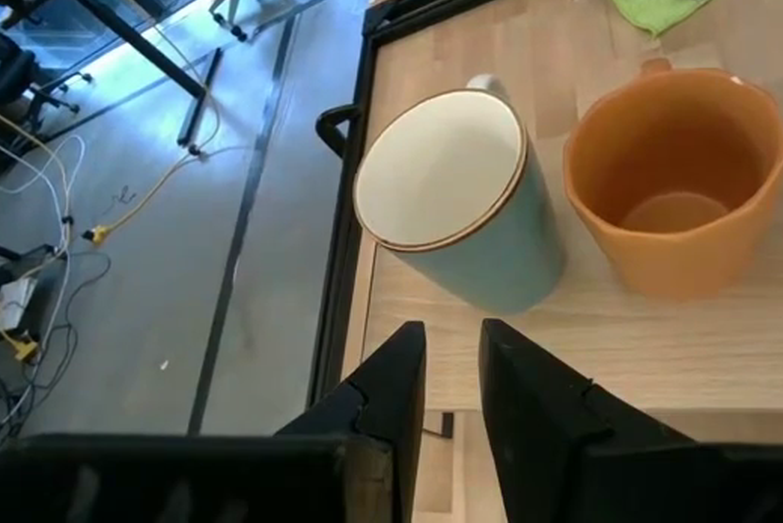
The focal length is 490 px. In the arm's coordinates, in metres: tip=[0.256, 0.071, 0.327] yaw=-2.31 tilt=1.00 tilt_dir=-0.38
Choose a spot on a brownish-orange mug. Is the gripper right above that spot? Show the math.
Brownish-orange mug: at (678, 146)
Where the gripper would land: (607, 465)
Gap right in the image ≈ 0.075 m
Gap up in the image ≈ 0.142 m
Image right, in the arm's axes = (cos(yaw), sin(yaw)) = (cos(-2.31), sin(-2.31)) = (-0.674, -0.739)
Image up, in the arm's axes = (-sin(yaw), cos(yaw)) = (0.739, -0.674)
Move = gap right * image right + gap up * image up = 0.075 * (-0.674, -0.739) + 0.142 * (0.739, -0.674) = (0.054, -0.151) m
Goal = tip + move = (0.256, 0.071) + (0.054, -0.151) = (0.310, -0.080) m
Length of the move = sqrt(0.054^2 + (-0.151)^2) = 0.160 m
Lined up (within 0.02 m)? 0.160 >= 0.02, so no
